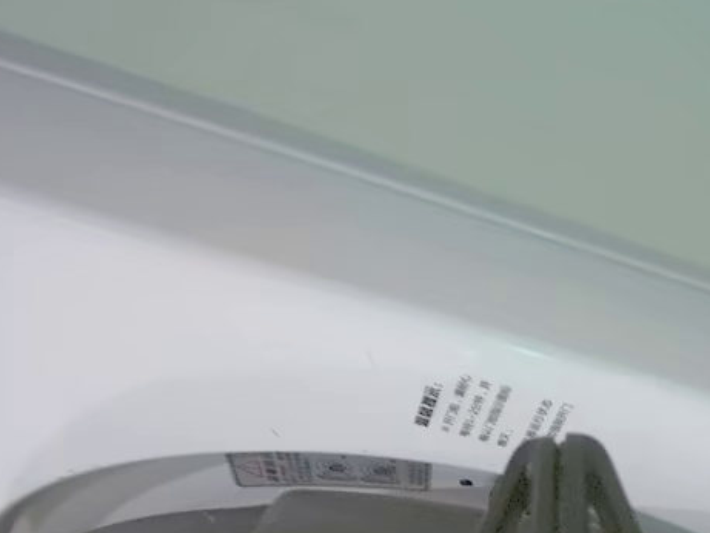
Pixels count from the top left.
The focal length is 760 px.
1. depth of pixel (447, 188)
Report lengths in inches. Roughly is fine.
It's about 9 inches away.
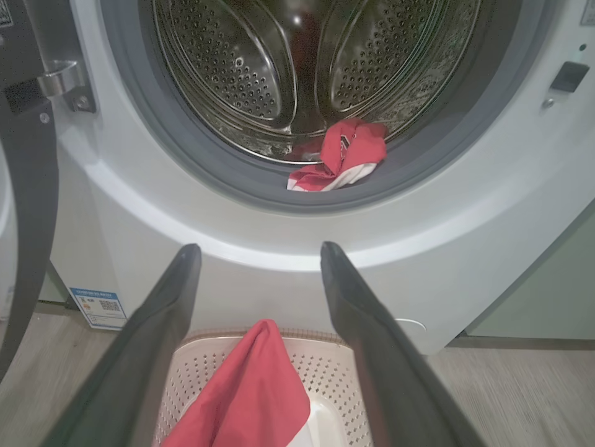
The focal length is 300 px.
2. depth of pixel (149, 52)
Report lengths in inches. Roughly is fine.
It's about 10 inches away.
